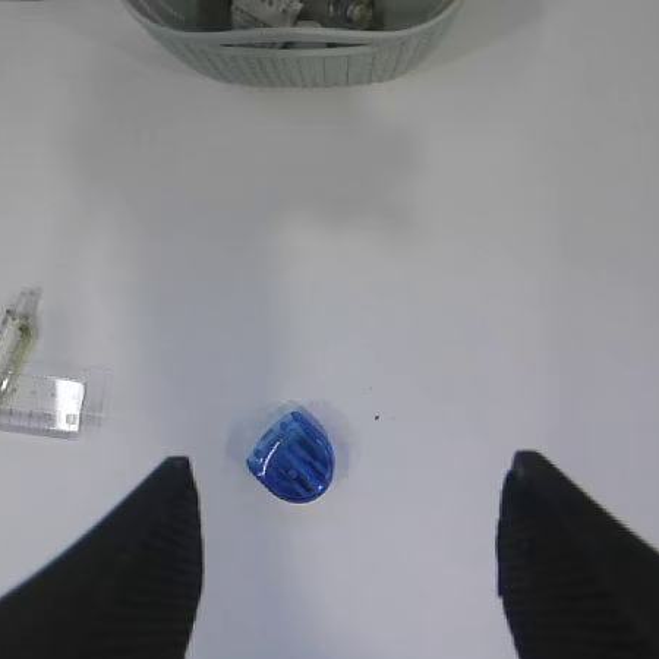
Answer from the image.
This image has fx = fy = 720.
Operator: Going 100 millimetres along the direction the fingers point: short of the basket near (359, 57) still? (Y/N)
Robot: Y
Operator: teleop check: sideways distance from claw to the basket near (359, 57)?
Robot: Probably 1.1 centimetres to the right.
